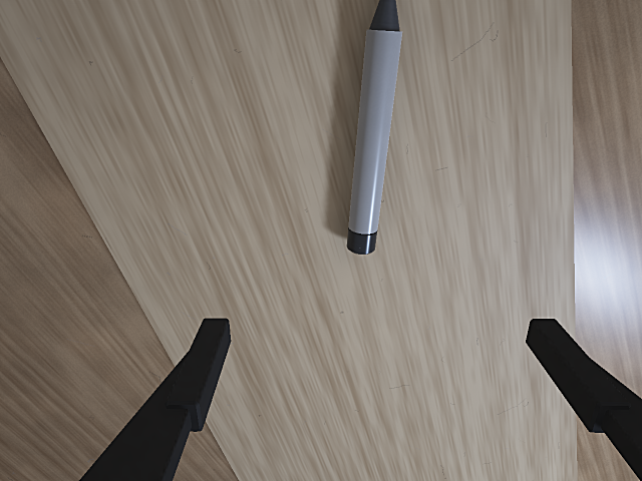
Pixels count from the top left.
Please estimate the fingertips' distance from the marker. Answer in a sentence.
The fingertips are 4.6 inches from the marker.
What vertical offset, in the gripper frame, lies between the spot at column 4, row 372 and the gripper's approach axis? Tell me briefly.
Approximately 5.2 inches down.
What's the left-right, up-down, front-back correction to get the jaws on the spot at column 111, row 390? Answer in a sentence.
It's 6.1 inches left, 5.8 inches down and 5.6 inches forward.
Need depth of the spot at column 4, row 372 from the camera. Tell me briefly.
Depth: 11.3 inches.
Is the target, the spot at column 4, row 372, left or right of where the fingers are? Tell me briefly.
My answer: left.
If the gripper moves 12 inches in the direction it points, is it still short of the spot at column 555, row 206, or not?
no
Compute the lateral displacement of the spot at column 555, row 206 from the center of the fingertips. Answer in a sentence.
That's 4.3 inches right.
